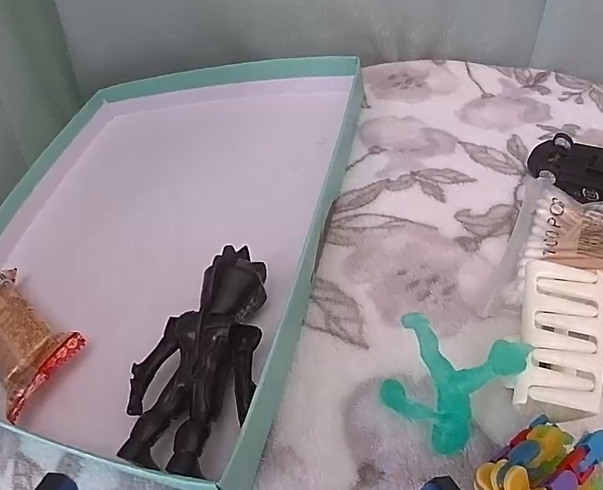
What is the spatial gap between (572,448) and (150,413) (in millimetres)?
156

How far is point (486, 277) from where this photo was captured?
21.2cm

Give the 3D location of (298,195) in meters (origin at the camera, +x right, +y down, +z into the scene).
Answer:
(-0.001, -0.028, 0.269)

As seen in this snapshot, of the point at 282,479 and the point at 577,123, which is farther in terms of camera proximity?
the point at 577,123

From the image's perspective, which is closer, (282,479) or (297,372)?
(282,479)

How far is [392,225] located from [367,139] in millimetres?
82

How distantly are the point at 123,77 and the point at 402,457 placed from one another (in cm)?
39.5

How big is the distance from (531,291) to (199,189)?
0.208m

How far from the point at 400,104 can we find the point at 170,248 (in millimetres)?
190

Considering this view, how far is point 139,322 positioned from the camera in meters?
0.227

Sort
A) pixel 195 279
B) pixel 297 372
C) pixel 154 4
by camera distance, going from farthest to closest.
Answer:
pixel 154 4, pixel 195 279, pixel 297 372

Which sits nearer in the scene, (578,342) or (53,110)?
(578,342)

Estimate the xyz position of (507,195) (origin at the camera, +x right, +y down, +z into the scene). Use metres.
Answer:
(0.115, -0.032, 0.247)

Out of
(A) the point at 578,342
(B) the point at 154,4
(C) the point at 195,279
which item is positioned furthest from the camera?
(B) the point at 154,4

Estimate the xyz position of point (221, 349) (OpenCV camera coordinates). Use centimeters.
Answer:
(-3.2, 4.1, 18.1)

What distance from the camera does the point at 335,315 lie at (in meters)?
0.211

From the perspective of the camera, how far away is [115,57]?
38.3 centimetres

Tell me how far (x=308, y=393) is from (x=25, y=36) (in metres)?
0.386

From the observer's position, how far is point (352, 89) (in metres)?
0.289

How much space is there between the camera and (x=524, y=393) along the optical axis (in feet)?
0.439

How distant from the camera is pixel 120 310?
235 millimetres

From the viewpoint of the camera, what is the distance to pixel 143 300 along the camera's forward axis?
0.236m

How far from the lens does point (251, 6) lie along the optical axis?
33.9 centimetres
